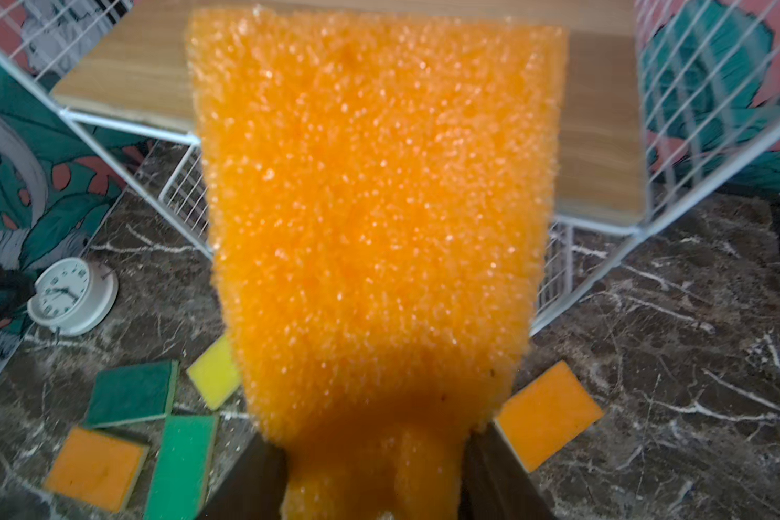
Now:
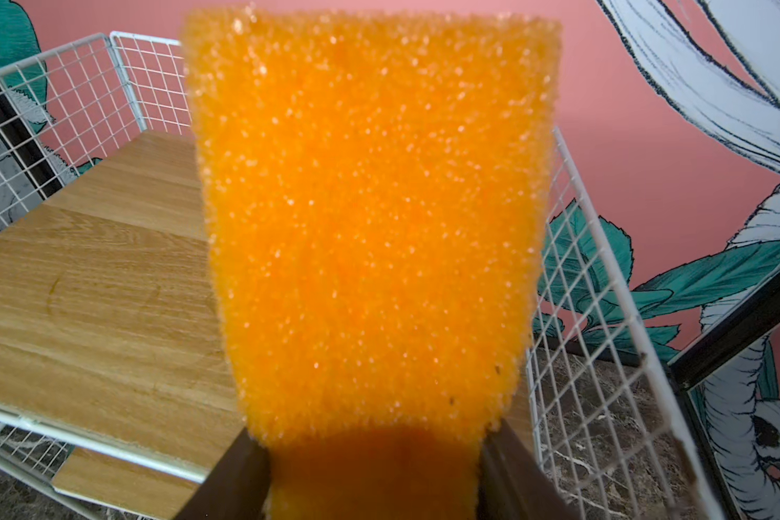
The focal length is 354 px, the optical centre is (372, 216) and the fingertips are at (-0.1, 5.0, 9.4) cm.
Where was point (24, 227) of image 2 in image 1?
[144, 7]
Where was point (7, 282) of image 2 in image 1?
[146, 44]
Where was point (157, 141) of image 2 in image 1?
out of view
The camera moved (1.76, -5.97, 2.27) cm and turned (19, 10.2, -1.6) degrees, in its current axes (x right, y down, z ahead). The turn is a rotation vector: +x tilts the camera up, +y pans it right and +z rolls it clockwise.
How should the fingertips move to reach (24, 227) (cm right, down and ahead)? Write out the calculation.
In image 1: (144, 7)
Lens distortion: small, but non-square pixels can throw off triangulation
Depth by eye ~ 20.2 cm
Right of the camera = (x - centre x) * depth / focal length = (24 - 372) * 20.2 / 354 = -19.9 cm
Down from the camera = (y - centre y) * depth / focal length = (227 - 216) * 20.2 / 354 = 0.6 cm
Offset = (right, down, depth) - fingertips = (-19.9, 0.6, 20.2) - (-0.1, 5.0, 9.4) = (-19.8, -4.4, 10.8) cm
Between the fingers? no
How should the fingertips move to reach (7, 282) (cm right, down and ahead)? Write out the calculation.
In image 1: (146, 44)
Lens distortion: small, but non-square pixels can throw off triangulation
Depth by eye ~ 17.6 cm
Right of the camera ~ -18.3 cm
Down from the camera ~ 3.1 cm
Offset = (right, down, depth) - fingertips = (-18.3, 3.1, 17.6) - (-0.1, 5.0, 9.4) = (-18.2, -1.9, 8.2) cm
Between the fingers? no
